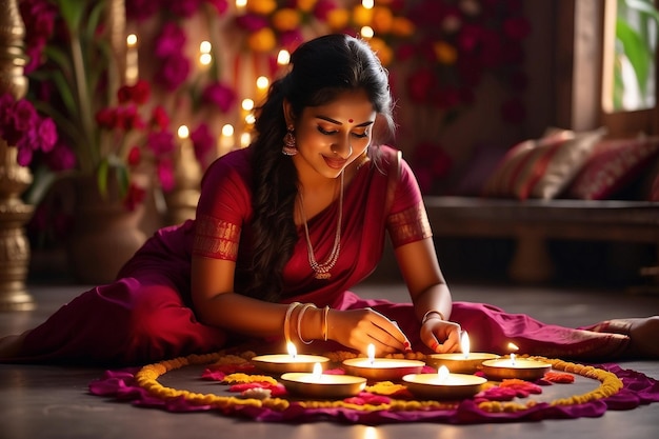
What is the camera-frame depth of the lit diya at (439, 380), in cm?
214.1
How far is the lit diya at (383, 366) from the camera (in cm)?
235.0
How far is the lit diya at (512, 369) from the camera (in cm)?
238.3
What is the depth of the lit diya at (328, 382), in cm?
213.7
